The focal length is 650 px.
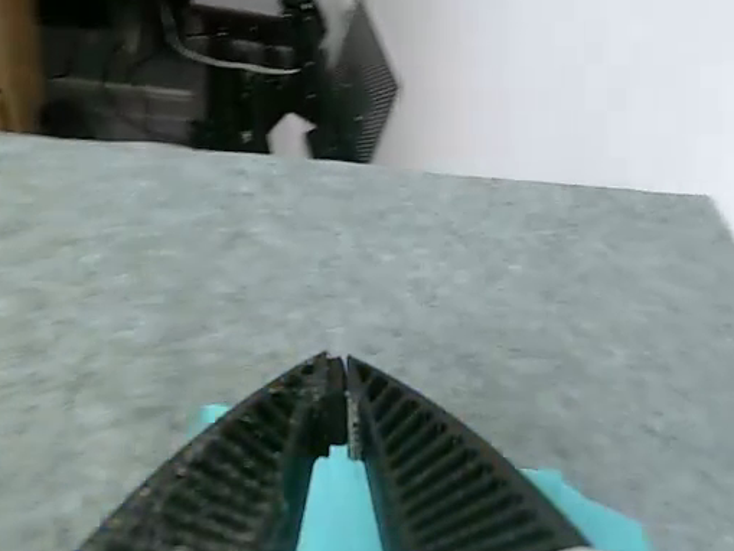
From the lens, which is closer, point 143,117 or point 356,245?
point 356,245

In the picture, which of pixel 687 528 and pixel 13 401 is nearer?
pixel 13 401

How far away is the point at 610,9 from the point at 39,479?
0.522 meters

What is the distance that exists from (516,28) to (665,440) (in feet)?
1.499

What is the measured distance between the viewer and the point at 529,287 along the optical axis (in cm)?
37.7

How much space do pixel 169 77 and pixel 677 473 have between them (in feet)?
3.408

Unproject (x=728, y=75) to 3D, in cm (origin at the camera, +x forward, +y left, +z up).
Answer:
(43.9, -24.5, 13.5)

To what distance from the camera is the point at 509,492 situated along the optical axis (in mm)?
94

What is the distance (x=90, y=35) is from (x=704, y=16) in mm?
1014

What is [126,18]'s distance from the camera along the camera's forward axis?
118.4cm

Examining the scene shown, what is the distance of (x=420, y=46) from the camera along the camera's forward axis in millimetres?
827

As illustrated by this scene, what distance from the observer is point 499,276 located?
1.237 ft

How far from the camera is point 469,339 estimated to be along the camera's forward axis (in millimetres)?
345

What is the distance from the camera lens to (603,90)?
54.6cm

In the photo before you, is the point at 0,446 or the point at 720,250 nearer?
the point at 0,446

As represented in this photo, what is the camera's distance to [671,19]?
482 millimetres

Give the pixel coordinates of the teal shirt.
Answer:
(589,534)

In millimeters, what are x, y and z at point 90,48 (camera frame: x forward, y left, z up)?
(1128, 463, 380)
